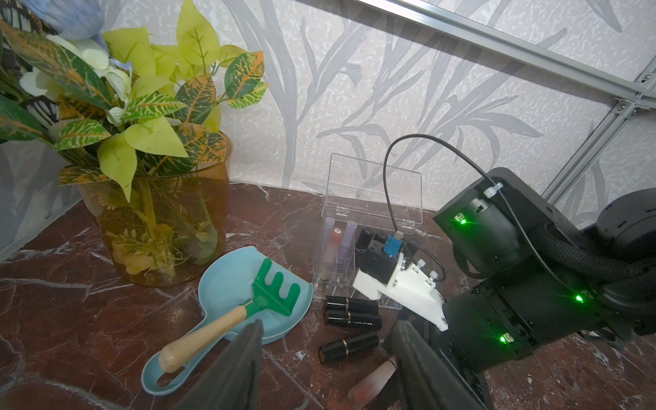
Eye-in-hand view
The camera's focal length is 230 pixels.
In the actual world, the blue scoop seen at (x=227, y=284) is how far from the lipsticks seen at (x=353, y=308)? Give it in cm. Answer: It comes to 18.3 cm.
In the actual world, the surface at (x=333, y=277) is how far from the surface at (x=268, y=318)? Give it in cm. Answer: It comes to 11.7 cm.
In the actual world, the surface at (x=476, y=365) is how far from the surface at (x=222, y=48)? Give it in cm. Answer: It comes to 43.1 cm.
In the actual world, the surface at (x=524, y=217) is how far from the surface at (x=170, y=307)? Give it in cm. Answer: It comes to 38.2 cm.
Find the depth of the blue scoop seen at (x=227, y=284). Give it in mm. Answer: Approximately 329 mm.
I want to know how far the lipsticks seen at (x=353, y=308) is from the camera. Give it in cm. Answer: It's 33.1 cm away.
